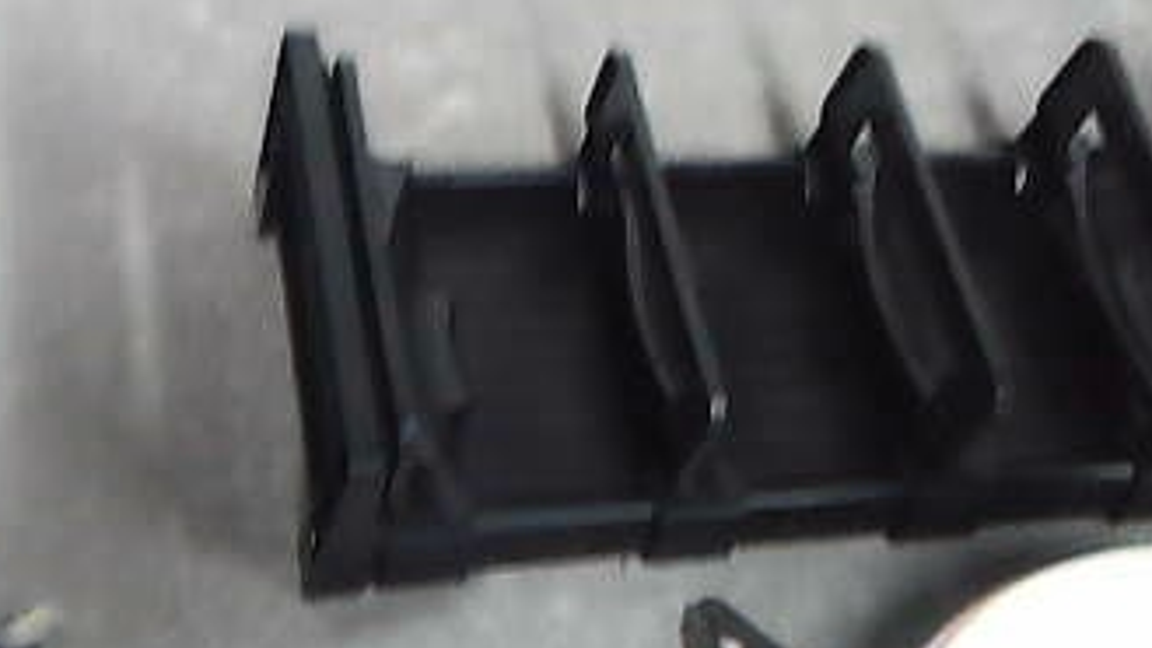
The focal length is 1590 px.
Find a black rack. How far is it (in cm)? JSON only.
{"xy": [611, 352], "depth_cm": 44.3}
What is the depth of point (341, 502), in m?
0.36
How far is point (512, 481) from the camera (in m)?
0.42
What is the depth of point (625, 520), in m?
0.40
